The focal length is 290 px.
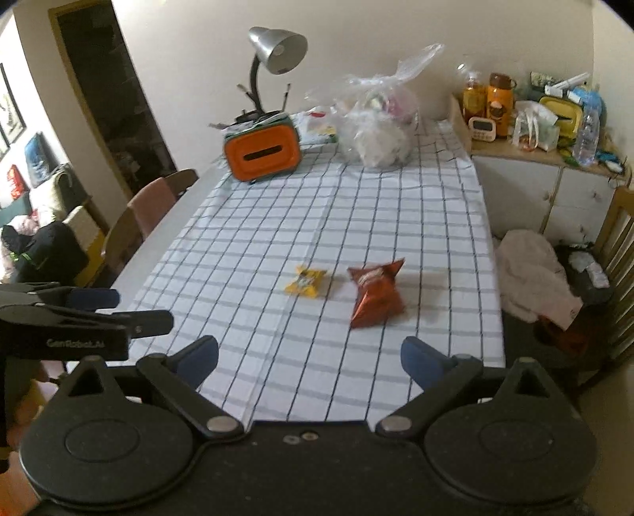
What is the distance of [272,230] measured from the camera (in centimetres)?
59.9

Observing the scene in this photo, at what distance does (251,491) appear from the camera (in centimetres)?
3.9

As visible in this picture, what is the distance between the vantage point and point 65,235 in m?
1.37

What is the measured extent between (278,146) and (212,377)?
54.9cm

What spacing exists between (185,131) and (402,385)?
1.32m

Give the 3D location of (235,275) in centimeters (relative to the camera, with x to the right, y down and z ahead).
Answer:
(-13.8, 1.1, 53.2)

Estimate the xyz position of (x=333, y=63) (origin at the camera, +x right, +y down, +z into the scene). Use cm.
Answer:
(8.0, -70.6, 83.2)

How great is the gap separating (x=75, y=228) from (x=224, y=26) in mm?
1563

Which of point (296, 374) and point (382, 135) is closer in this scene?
point (296, 374)

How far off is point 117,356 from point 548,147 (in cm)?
97.6

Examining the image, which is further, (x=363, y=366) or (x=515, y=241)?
(x=515, y=241)

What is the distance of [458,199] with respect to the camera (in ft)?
1.80

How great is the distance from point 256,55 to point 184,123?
0.57 metres

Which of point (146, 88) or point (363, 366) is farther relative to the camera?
point (146, 88)

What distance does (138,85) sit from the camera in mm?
2253

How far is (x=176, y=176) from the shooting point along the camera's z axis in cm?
90.5

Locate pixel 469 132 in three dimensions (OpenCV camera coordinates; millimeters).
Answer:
(406, -349, 616)

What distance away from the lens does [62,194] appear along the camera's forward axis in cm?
146.5

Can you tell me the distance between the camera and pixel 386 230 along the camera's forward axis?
0.53m

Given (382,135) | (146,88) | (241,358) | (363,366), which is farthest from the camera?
(146,88)

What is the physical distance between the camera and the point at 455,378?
73mm

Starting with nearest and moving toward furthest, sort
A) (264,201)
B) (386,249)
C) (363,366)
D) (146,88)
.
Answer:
(363,366)
(386,249)
(264,201)
(146,88)

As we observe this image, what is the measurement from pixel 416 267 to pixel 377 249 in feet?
0.25
